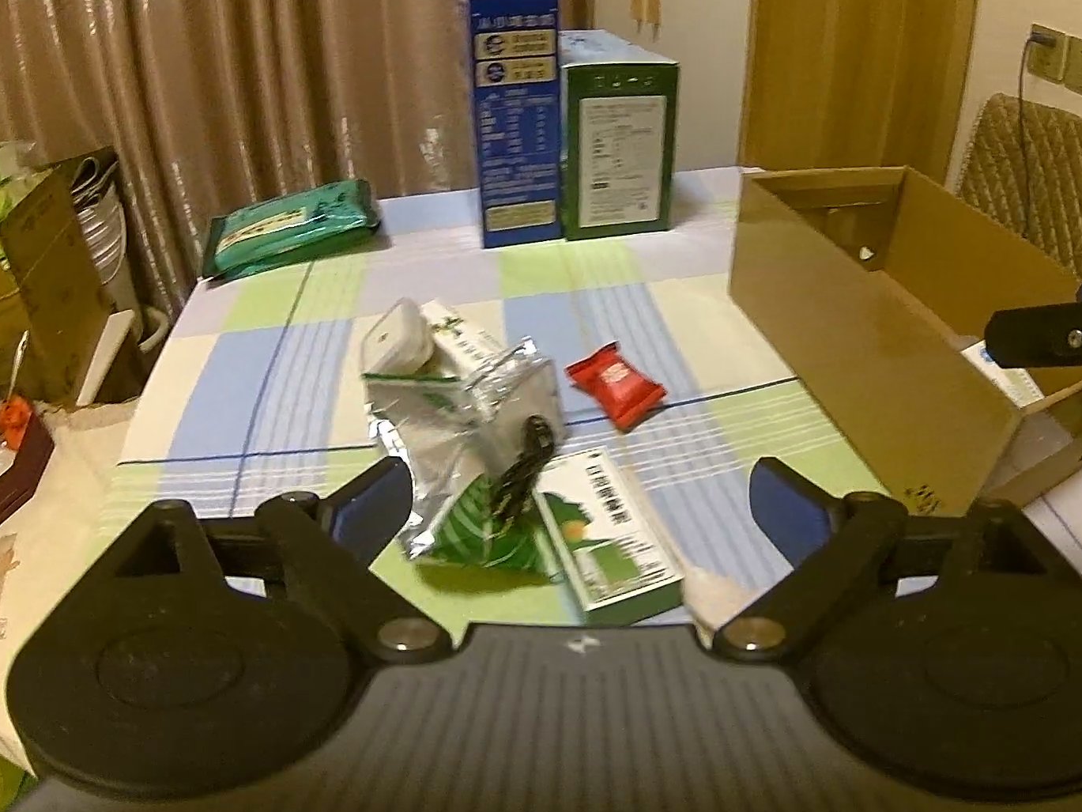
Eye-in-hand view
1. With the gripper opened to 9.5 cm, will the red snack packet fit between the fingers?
Yes
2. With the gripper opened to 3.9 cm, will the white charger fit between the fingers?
No
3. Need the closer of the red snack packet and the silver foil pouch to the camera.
The silver foil pouch
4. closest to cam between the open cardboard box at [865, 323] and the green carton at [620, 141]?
The open cardboard box
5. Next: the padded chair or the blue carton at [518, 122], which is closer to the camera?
The blue carton
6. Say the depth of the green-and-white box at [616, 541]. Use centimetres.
Approx. 30.3 cm
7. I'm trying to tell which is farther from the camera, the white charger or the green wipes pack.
The green wipes pack
